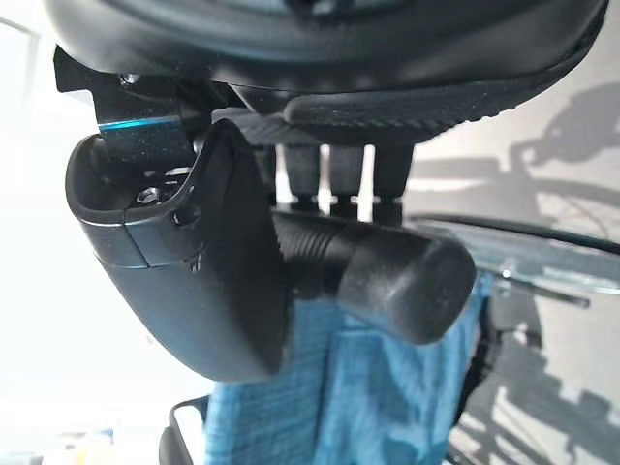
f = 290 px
Input: Is the distance from the camera to the point at x=437, y=273 greater than the distance to the point at x=426, y=98? (Y/N)
Output: Y
Input: Is the distance from the camera to the point at x=300, y=105 greater than the distance to the point at x=508, y=386? (Y/N)
Output: N
Input: Is the distance from the camera to the point at x=228, y=52 greater than the distance to the point at x=227, y=321? (Y/N)
Output: N
Input: How far from the point at x=426, y=98 is the point at x=227, y=321 in metres?
Output: around 0.067 m
